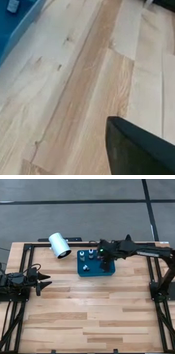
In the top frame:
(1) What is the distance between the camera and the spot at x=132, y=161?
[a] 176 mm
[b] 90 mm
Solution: [b]
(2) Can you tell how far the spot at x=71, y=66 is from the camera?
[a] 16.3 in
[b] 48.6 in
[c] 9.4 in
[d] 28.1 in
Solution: [a]
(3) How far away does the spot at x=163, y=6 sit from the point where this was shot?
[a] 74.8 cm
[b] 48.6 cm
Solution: [a]
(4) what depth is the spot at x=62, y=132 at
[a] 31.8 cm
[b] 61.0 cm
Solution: [a]
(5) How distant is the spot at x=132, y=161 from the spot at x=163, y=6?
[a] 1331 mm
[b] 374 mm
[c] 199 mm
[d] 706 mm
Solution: [d]
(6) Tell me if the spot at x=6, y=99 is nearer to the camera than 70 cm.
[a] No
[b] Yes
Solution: [b]
